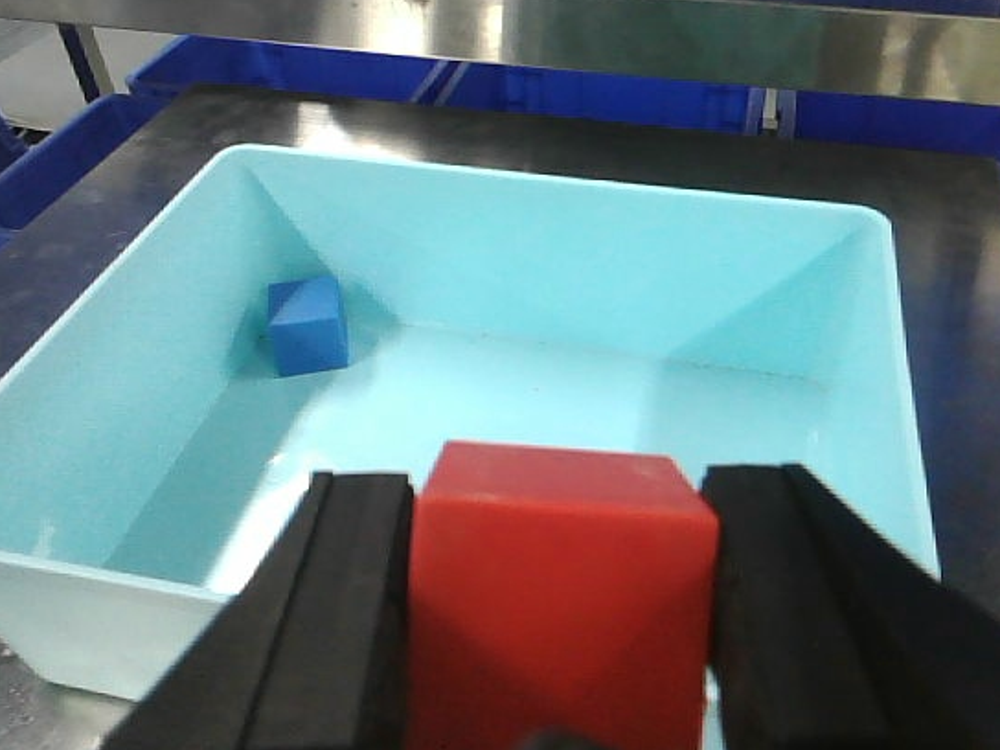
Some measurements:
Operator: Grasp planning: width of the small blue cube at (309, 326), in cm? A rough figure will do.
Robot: 4 cm wide.
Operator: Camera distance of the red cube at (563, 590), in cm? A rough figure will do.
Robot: Roughly 10 cm from the viewpoint.
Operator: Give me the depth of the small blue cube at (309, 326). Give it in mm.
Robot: The small blue cube at (309, 326) sits about 446 mm away.
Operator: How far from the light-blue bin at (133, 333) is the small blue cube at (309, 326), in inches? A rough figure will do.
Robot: That's roughly 3 in.
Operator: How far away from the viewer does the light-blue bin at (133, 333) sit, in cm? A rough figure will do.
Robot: It's 38 cm away.
